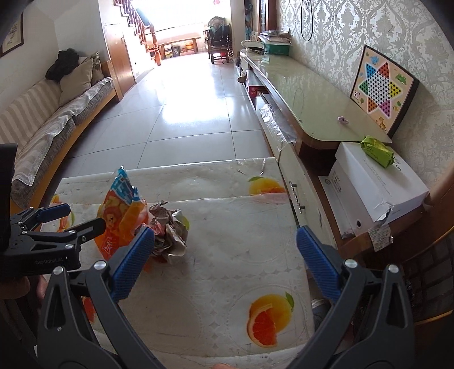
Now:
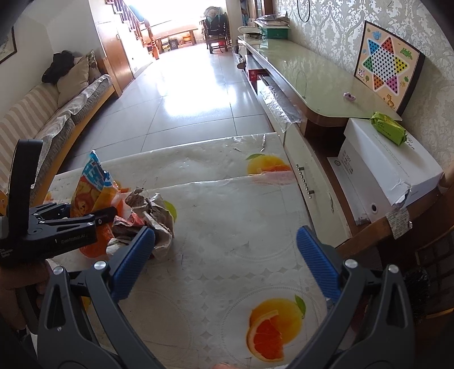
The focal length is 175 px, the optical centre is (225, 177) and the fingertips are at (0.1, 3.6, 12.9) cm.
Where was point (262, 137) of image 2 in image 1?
[262, 161]
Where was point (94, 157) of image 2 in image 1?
[123, 173]
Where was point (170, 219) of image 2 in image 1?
[186, 232]
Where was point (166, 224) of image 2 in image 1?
[182, 237]
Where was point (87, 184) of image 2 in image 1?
[116, 198]
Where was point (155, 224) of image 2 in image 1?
[175, 236]
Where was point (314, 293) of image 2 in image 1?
[300, 291]
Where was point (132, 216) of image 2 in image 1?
[157, 226]
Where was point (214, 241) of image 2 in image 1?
[222, 249]
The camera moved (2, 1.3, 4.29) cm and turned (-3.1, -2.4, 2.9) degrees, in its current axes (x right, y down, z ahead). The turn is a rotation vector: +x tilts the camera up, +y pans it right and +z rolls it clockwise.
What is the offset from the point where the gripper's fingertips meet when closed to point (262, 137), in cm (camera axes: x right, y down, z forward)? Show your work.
Same point in image 1: (262, 161)
Lens distortion: too large to triangulate
Depth ≈ 26.1 cm
Right of the camera ≈ 5.6 cm
Down from the camera ≈ -6.2 cm
From the fingertips = (right, down, depth) − fingertips = (5.6, -6.2, 26.1) − (0.1, 3.6, 12.9) = (5.5, -9.8, 13.2) cm
If I closed now, would that point be between the fingertips? no
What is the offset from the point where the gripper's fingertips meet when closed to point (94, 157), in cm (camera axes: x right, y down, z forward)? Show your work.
Same point in image 1: (123, 173)
Lens distortion: too large to triangulate
Depth ≈ 17.5 cm
Right of the camera ≈ -16.6 cm
Down from the camera ≈ -2.6 cm
From the fingertips = (right, down, depth) − fingertips = (-16.6, -2.6, 17.5) − (0.1, 3.6, 12.9) = (-16.7, -6.2, 4.6) cm
If I closed now, would that point be between the fingertips? no
